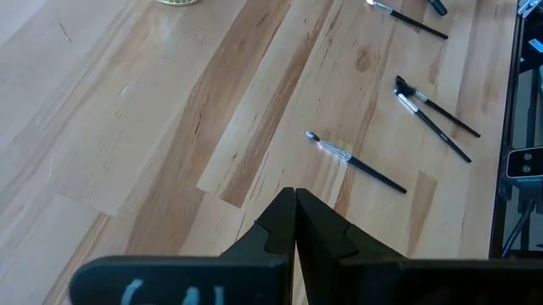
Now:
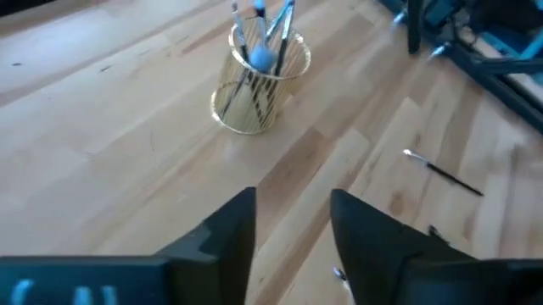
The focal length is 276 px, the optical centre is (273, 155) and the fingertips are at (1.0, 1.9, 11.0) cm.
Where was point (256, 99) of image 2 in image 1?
out of view
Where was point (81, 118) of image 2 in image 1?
out of view
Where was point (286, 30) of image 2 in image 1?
out of view
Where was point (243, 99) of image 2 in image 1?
out of view
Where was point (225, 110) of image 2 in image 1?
out of view
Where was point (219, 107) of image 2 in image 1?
out of view
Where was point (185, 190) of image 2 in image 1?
[127, 80]
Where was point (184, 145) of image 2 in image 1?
[109, 28]
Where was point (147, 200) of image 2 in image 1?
[84, 99]
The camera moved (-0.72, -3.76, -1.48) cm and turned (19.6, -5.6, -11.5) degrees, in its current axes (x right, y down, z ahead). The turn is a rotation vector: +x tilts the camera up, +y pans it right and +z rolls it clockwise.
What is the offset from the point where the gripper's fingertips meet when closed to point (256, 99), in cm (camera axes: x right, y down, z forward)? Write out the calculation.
Match in image 1: out of view, so can't triangulate
Depth by eye ≈ 28.0 cm
Right of the camera = (x - centre x) × depth / focal length = (256 - 273) × 28.0 / 276 = -1.7 cm
Down from the camera = (y - centre y) × depth / focal length = (99 - 155) × 28.0 / 276 = -5.7 cm
From the fingertips = (right, down, depth) - fingertips = (-1.7, -5.7, 28.0) - (1.0, 1.9, 11.0) = (-2.7, -7.6, 17.0) cm
If I closed now, would that point be between the fingertips? no
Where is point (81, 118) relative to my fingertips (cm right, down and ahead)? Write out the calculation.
Match in image 1: out of view, so can't triangulate
Depth by eye ≈ 27.3 cm
Right of the camera ≈ -19.3 cm
Down from the camera ≈ -3.8 cm
From the fingertips = (right, down, depth) - fingertips = (-19.3, -3.8, 27.3) - (1.0, 1.9, 11.0) = (-20.3, -5.7, 16.3) cm
If I closed now, would that point be between the fingertips? no
